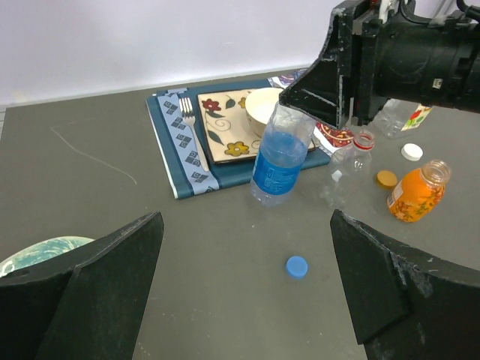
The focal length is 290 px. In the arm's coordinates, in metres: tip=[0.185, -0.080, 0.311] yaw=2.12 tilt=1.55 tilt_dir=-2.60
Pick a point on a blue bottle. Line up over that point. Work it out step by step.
Blue bottle: pixel (279, 162)
Going straight down, the gripper lands at: (229, 339)
Gap right in the picture: about 0.050 m
Gap up in the picture: about 0.166 m
Picture right, in the arm's axes = (cos(yaw), sin(yaw)) = (cos(2.12), sin(2.12)) = (-0.522, 0.853)
Picture up, in the arm's axes = (-sin(yaw), cos(yaw)) = (-0.853, -0.522)
Move = gap right * picture right + gap up * picture up = 0.050 * (-0.522, 0.853) + 0.166 * (-0.853, -0.522) = (-0.168, -0.044) m
Goal = tip + move = (0.185, -0.080) + (-0.168, -0.044) = (0.017, -0.124) m
Distance to move = sqrt((-0.168)^2 + (-0.044)^2) = 0.174 m
Lined up before moving (within 0.02 m)? 0.174 >= 0.02, so no
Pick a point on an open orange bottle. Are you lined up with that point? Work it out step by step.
Open orange bottle: pixel (415, 196)
Going straight down, the gripper lands at: (229, 339)
Gap right in the picture: about 0.289 m
Gap up in the picture: about 0.196 m
Picture right, in the arm's axes = (cos(yaw), sin(yaw)) = (cos(2.12), sin(2.12)) = (-0.522, 0.853)
Picture up, in the arm's axes = (-sin(yaw), cos(yaw)) = (-0.853, -0.522)
Move = gap right * picture right + gap up * picture up = 0.289 * (-0.522, 0.853) + 0.196 * (-0.853, -0.522) = (-0.318, 0.144) m
Goal = tip + move = (0.185, -0.080) + (-0.318, 0.144) = (-0.133, 0.064) m
Distance to move = sqrt((-0.318)^2 + 0.144^2) = 0.349 m
Lined up (within 0.02 m)? 0.349 >= 0.02, so no
